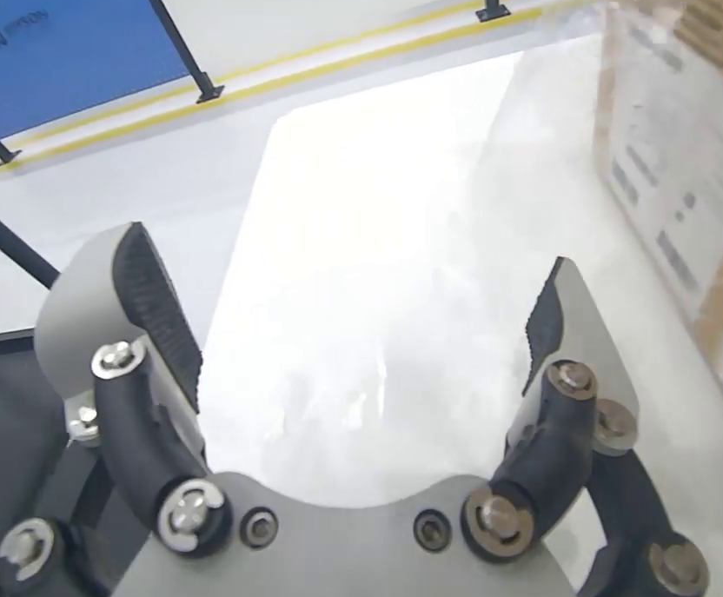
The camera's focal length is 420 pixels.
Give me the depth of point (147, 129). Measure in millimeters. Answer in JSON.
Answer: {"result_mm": 1969}
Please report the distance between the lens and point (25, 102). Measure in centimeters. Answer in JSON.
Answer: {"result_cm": 197.0}
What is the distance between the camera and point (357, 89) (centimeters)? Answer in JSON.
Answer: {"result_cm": 168.2}
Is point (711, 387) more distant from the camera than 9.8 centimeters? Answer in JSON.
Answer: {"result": true}
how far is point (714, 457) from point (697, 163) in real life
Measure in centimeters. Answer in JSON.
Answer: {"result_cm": 10.5}
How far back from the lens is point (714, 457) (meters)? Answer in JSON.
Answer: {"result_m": 0.154}
